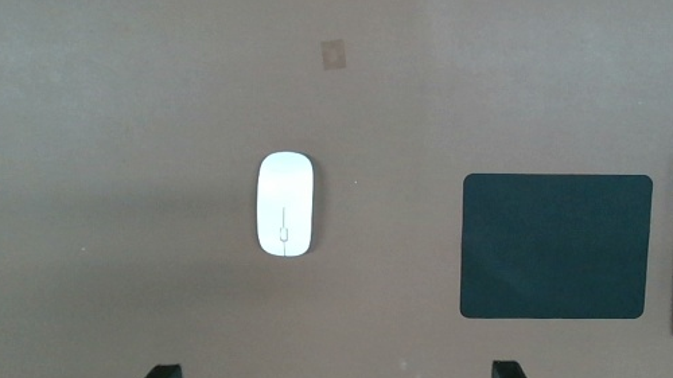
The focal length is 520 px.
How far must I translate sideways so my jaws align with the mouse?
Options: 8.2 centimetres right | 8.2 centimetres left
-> 8.2 centimetres left
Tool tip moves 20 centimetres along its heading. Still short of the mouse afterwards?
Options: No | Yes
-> Yes
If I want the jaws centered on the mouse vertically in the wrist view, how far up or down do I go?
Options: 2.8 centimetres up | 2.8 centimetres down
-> 2.8 centimetres up
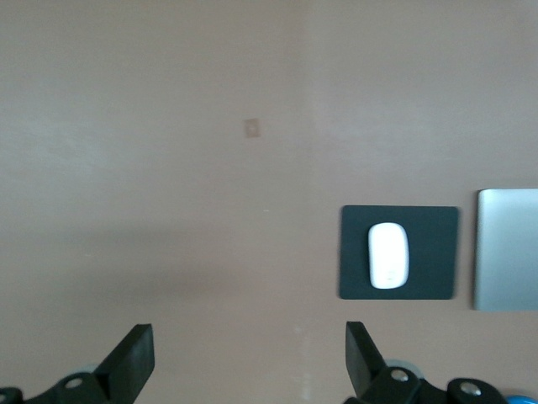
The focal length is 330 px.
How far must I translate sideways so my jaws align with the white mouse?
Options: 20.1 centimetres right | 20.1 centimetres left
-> 20.1 centimetres right
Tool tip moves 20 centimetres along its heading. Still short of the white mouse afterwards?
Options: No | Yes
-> Yes
